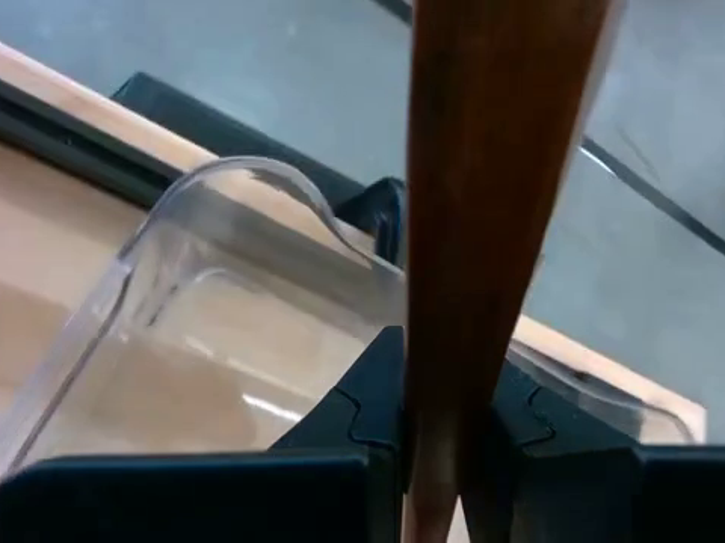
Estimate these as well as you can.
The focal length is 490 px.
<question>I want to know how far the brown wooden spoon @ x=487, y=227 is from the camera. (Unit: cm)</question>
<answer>5.3 centimeters.</answer>
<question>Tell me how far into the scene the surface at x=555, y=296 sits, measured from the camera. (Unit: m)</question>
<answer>1.522 meters.</answer>
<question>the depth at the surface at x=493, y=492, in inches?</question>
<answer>2.9 inches.</answer>
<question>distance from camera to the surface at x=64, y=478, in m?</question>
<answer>0.035 meters.</answer>
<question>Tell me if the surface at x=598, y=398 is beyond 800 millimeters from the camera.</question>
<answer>No.</answer>
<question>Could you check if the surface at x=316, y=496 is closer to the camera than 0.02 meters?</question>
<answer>No.</answer>
